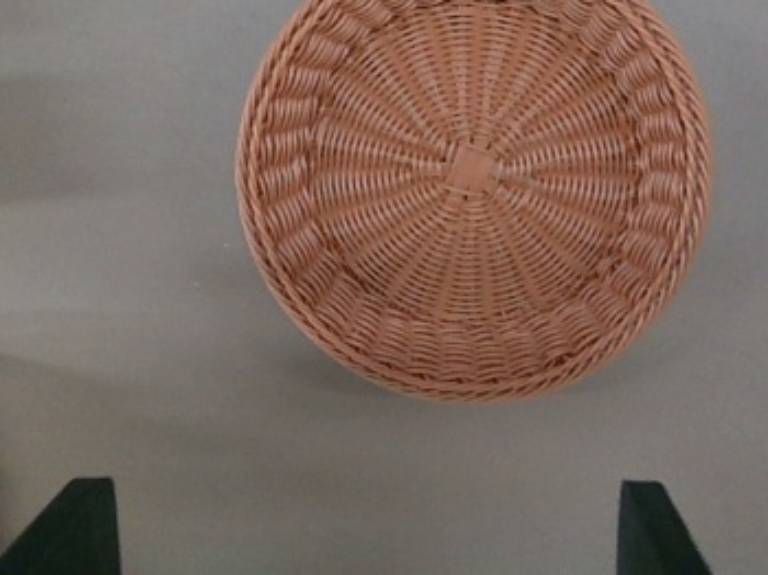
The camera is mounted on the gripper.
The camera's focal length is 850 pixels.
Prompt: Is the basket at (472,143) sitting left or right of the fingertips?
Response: From what I can see, right.

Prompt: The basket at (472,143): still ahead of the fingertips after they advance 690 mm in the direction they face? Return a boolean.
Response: false

